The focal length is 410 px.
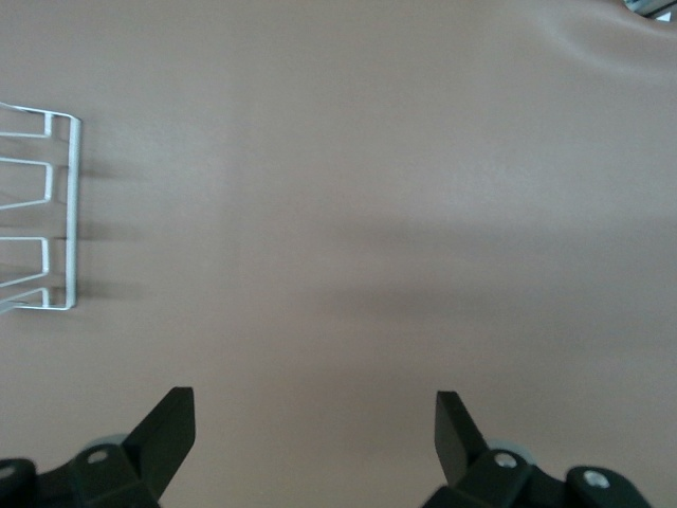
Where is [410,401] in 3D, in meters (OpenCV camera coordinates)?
(0.098, 0.203, 0.582)

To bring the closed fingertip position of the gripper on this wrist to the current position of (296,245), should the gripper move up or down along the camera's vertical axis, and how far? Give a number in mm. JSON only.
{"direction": "up", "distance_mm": 80}

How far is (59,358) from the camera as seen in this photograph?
50.4cm

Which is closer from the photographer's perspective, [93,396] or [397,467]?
[93,396]

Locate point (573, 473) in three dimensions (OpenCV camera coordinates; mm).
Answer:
(57, 53, 100)

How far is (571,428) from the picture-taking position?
62.8cm

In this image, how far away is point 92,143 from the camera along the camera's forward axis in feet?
1.557

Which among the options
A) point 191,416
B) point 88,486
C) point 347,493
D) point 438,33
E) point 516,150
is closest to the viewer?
point 88,486

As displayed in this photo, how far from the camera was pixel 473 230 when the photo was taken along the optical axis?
559 millimetres

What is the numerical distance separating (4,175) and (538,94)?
665 millimetres

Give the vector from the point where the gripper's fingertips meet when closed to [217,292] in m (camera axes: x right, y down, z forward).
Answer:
(-0.148, -0.019, 0.357)

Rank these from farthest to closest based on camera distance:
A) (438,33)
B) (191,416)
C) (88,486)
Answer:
(438,33) → (191,416) → (88,486)

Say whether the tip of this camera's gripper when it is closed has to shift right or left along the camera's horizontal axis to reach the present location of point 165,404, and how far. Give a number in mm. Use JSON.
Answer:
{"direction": "left", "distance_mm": 48}

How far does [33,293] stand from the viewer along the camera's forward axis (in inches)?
19.03

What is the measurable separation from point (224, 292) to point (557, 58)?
1.758 ft

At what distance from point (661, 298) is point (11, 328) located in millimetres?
896

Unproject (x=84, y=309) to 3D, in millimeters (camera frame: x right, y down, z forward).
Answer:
(-317, 63, 500)

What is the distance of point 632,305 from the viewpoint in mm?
613

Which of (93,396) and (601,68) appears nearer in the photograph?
(93,396)

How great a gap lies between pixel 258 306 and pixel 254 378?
9.9cm

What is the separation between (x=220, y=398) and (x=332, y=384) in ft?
0.492

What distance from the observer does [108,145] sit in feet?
1.567

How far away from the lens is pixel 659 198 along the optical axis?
0.593 metres

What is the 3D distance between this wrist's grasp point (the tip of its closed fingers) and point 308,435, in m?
0.444

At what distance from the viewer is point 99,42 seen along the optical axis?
461mm

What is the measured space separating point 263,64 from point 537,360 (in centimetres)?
55.4

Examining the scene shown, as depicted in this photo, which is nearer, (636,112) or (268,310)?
(268,310)
